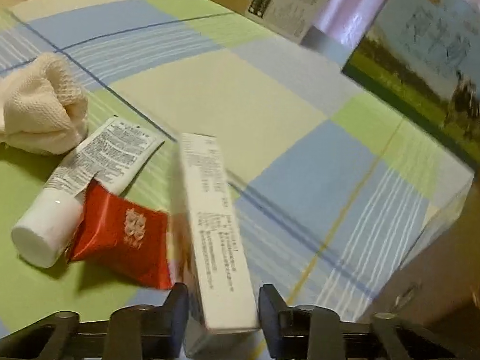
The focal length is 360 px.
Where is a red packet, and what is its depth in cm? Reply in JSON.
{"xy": [122, 235], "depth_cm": 15.6}
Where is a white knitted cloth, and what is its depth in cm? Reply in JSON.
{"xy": [34, 110], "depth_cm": 15.7}
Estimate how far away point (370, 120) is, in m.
0.394
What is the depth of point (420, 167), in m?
0.373
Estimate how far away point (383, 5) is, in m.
0.375
